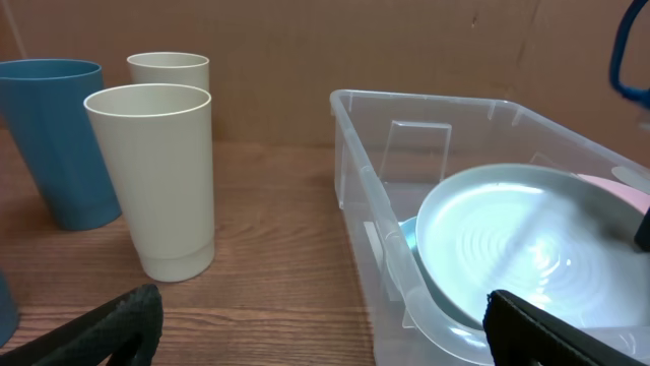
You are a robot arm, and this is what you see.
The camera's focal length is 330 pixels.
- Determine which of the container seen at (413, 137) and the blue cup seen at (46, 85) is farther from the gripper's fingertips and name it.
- The container.
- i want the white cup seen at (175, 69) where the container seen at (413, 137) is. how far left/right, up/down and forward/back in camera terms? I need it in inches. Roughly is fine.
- Right by 12 inches, down by 2 inches, forward by 5 inches.
